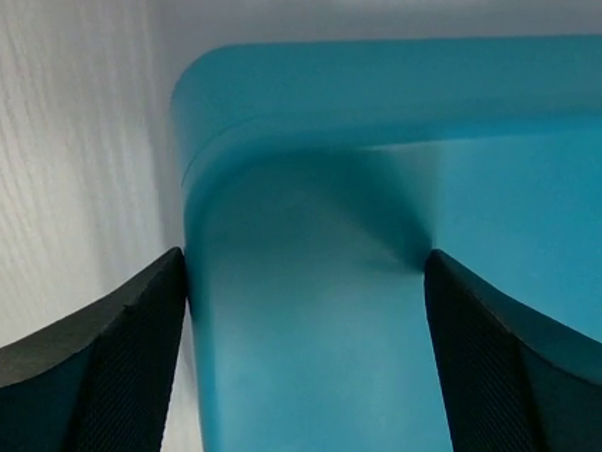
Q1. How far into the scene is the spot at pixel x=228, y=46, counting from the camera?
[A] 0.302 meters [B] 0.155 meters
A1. B

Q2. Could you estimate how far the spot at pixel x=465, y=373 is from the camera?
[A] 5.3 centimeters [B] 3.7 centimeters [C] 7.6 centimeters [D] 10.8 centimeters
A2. D

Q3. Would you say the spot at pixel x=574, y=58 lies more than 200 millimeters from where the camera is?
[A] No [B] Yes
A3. A

